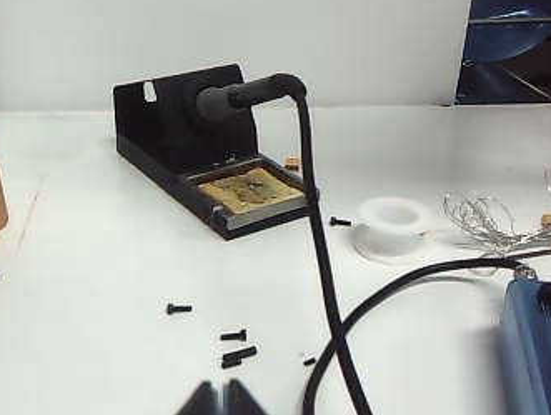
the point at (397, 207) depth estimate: 48.8cm.
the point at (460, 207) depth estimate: 53.4cm.
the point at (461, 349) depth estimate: 40.1cm.
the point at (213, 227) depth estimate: 48.6cm.
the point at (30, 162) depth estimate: 57.0cm.
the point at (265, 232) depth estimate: 48.9cm.
